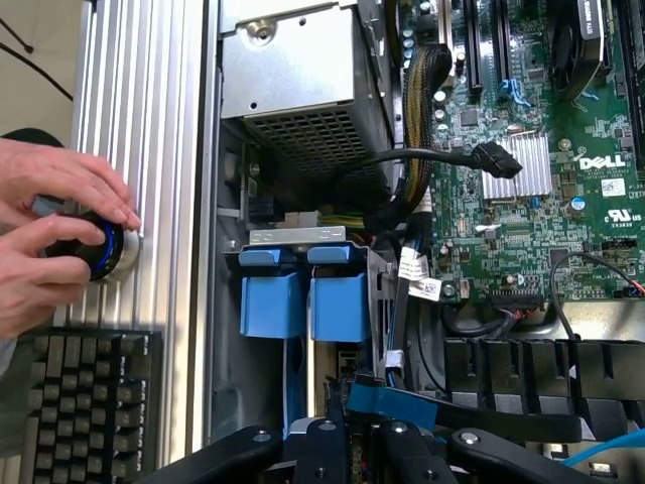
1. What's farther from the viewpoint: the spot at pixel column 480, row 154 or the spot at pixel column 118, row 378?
The spot at pixel column 118, row 378.
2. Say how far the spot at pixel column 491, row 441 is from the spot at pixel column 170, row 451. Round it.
0.34 m.
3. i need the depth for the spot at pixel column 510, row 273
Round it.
0.27 m.
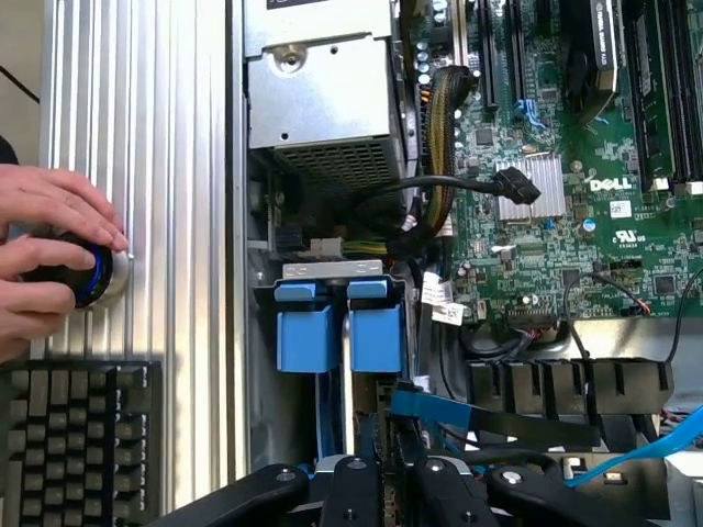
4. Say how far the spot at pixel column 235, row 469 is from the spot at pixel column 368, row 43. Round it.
0.19 m.
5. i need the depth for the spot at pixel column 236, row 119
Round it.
0.19 m.
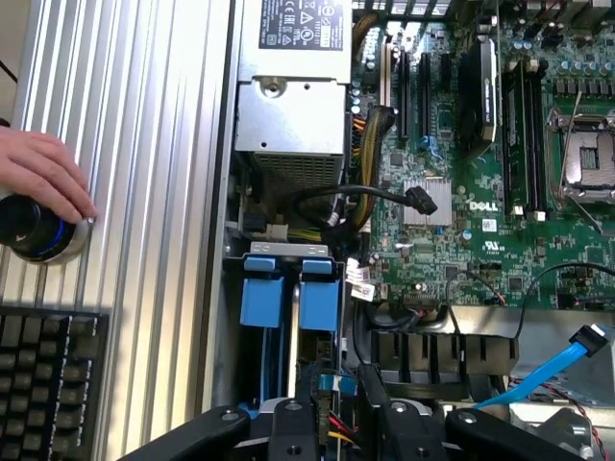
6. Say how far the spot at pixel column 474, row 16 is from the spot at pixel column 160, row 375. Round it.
0.46 m.
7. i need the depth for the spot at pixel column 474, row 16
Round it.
0.35 m.
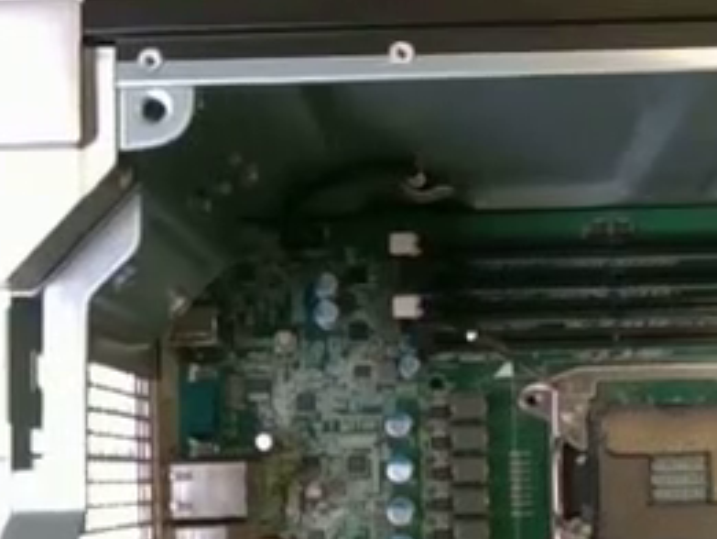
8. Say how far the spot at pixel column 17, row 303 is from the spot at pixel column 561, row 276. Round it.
0.19 m.
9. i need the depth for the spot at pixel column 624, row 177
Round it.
0.33 m.
